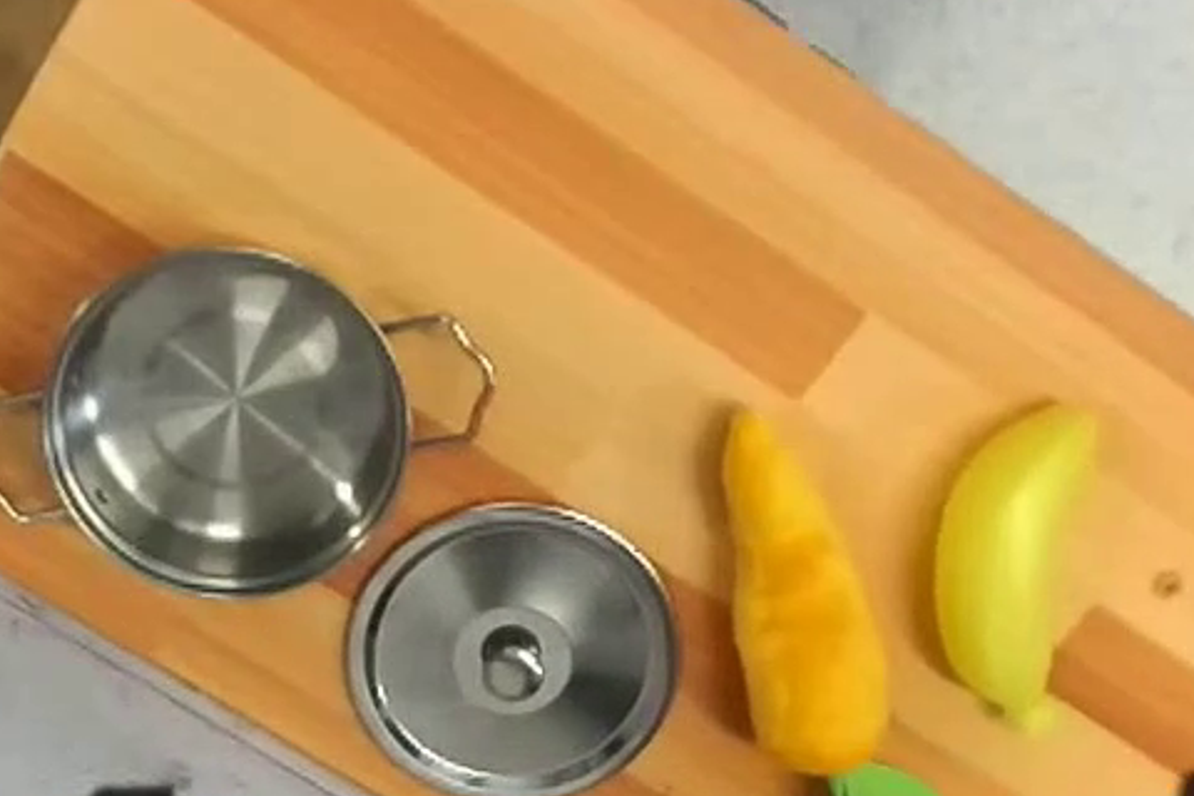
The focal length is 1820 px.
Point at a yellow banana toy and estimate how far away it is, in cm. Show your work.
Pixel: (1016, 558)
Opposite edges: (985, 706), (1028, 409)
Span in the image = sqrt((1028 - 985)^2 + (706 - 409)^2) = 300 px
Physical span ≈ 8.5 cm
Distance from the camera = focal length * physical span / span in the image = 1820 * 8.5 / 300 = 51.6 cm
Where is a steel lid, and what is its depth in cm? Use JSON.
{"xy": [511, 650], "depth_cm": 54.1}
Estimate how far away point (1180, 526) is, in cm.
51.3
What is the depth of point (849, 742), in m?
0.52
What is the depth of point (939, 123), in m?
1.08
